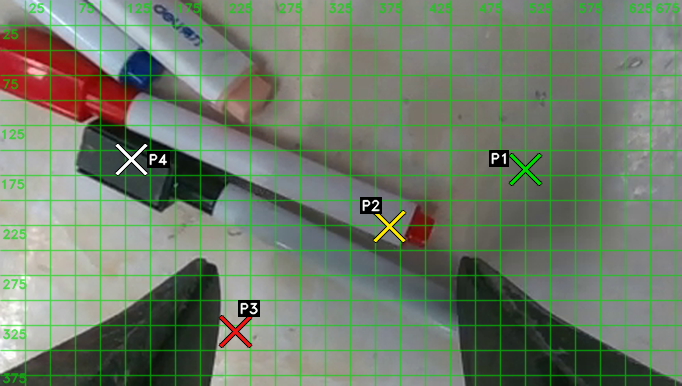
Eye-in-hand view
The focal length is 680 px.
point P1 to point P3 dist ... 0.086 m
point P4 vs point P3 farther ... point P3
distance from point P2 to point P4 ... 0.060 m
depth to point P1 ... 0.144 m
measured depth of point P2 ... 0.150 m
